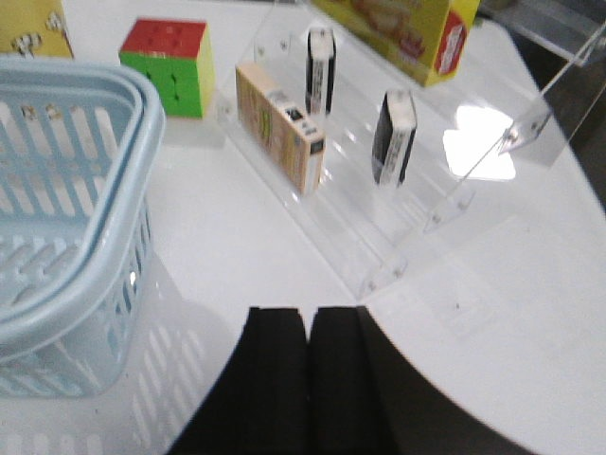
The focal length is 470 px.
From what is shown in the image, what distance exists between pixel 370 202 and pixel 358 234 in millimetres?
51

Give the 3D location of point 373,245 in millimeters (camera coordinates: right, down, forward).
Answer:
(77, 30, 490)

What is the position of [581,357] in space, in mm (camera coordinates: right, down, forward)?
(255, 128, 425)

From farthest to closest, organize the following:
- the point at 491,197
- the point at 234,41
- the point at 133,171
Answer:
the point at 234,41 > the point at 491,197 > the point at 133,171

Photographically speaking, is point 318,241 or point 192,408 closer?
point 192,408

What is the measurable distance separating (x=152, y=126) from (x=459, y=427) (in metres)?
0.282

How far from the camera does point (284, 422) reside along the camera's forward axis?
2.93 inches

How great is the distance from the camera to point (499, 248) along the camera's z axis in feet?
1.638

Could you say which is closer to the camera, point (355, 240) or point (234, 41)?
point (355, 240)

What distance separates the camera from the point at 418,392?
8.0 cm

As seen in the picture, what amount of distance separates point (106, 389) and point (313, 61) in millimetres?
338

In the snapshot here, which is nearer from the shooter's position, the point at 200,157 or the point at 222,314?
the point at 222,314

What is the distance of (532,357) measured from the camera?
422 millimetres

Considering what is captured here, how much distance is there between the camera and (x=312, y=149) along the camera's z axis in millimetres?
466

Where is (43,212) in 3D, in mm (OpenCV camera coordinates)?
(-245, -4, 448)

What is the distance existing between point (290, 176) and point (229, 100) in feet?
0.536

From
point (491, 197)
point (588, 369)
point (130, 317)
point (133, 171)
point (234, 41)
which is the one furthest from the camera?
point (234, 41)

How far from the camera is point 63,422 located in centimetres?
36.1

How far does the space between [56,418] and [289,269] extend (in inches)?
8.97

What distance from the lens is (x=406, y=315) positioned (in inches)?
17.35

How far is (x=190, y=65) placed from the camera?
21.02 inches

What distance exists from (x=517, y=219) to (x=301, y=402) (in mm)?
511

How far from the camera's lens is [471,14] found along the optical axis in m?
0.384
